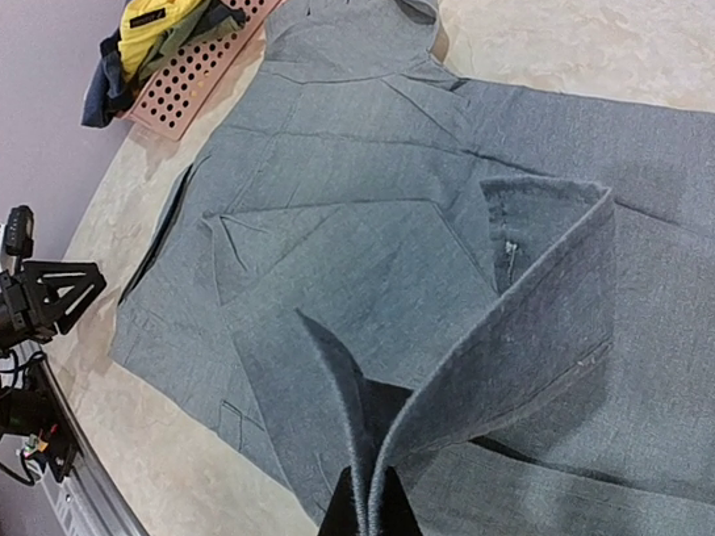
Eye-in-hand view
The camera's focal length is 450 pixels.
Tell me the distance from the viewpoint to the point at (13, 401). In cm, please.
approximately 42.3 cm
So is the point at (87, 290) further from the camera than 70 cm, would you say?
no
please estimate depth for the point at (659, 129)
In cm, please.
approximately 24.4 cm
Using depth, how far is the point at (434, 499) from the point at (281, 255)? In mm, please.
approximately 214 mm
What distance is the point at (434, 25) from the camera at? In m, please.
approximately 0.357 m
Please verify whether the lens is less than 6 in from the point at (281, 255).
no
